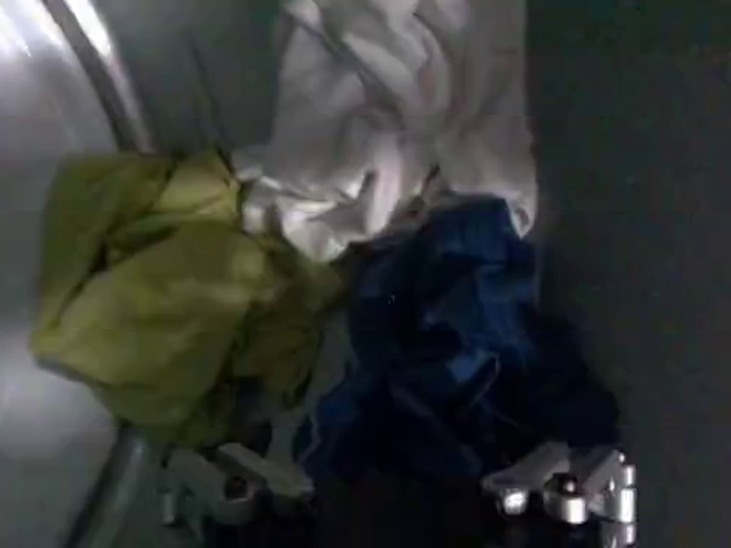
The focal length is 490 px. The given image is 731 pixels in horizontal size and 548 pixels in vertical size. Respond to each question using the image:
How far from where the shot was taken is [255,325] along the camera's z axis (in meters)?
0.405

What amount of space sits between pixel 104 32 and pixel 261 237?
0.203m

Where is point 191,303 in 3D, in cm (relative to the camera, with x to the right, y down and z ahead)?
(-13.6, 2.3, 37.9)

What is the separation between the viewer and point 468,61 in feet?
0.976

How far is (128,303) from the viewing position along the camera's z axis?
37.2 centimetres

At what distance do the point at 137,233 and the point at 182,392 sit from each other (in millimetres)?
135

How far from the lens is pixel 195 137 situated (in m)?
0.427

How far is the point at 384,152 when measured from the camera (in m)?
0.320

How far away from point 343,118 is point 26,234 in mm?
265

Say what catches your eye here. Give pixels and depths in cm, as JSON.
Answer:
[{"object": "yellow-green garment", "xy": [161, 298], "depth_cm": 37.5}]

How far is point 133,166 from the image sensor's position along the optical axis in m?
0.411

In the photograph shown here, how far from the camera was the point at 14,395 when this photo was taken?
363mm

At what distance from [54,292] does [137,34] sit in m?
0.215

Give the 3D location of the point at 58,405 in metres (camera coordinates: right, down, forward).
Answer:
(-0.251, 0.108, 0.392)

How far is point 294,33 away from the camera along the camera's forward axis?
12.46 inches
